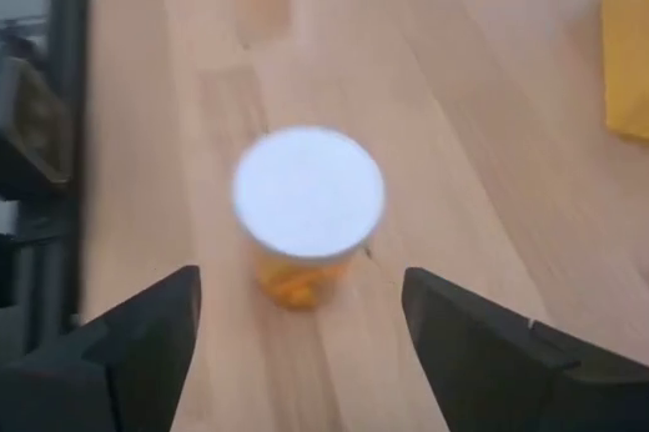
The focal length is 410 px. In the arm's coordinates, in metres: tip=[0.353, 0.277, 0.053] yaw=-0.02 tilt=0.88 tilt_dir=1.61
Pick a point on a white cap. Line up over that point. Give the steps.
White cap: at (308, 186)
Spot straight below the gripper: (303, 356)
Error right in the image ≈ 0.003 m
Error up in the image ≈ 0.038 m
Image right, in the arm's axes = (cos(yaw), sin(yaw)) = (cos(-0.02), sin(-0.02)) = (1.000, -0.020)
Image up, in the arm's axes = (-sin(yaw), cos(yaw)) = (0.020, 1.000)
Move = error right × image right + error up × image up = 0.003 × (1.000, -0.020) + 0.038 × (0.020, 1.000) = (0.004, 0.038) m
Target = tip + move = (0.353, 0.277) + (0.004, 0.038) = (0.357, 0.315) m
Length of the move = √(0.004² + 0.038²) = 0.038 m
Already lined up (within 0.02 m)? 0.038 ≥ 0.02, so no
